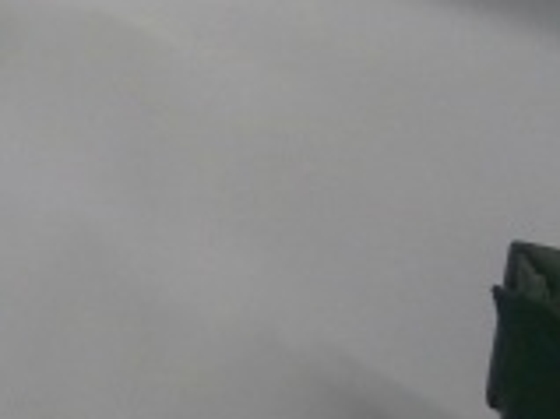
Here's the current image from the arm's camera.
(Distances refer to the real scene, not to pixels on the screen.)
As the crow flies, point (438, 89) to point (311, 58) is 28 mm.
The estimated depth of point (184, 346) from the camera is 142 mm.
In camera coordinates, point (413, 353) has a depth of 140 mm.
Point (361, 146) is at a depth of 164 mm.
